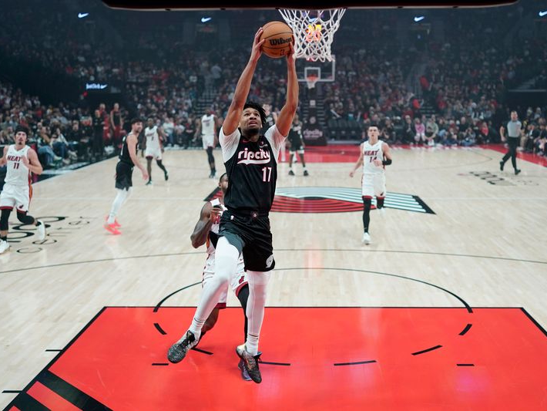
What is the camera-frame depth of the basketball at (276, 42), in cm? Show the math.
Edge pixels: (276, 20), (276, 58)
Real size across the line of sight ≈ 24.7 cm
Size in the image = 58 − 20 = 38 px
Focal length ≈ 600 px
Depth = focal length × real size ÷ size in the image = 600 × 24.7 ÷ 38 = 390.0 cm
